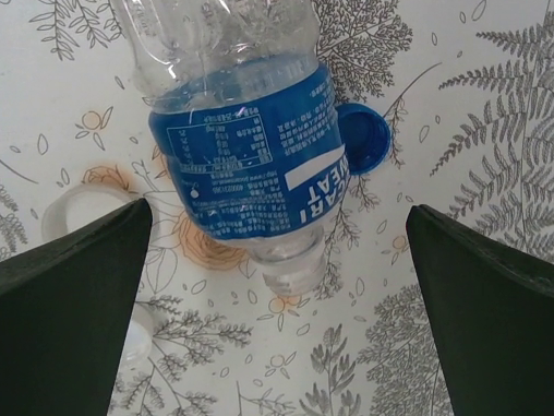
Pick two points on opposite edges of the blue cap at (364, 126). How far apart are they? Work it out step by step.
Actual size ≈ 3.1 cm
Edge pixels: (358, 103), (375, 167)
Size in the image = sqrt((375 - 358)^2 + (167 - 103)^2) = 66 px
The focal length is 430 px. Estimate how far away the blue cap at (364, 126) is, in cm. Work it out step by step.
Depth = focal length * actual size / size in the image = 430 * 3.1 / 66 = 20.2 cm
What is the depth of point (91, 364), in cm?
10.5
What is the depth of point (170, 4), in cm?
17.1
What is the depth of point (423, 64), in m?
0.20
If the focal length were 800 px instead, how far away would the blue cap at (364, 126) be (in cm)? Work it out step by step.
Depth = focal length * actual size / size in the image = 800 * 3.1 / 66 = 37.6 cm
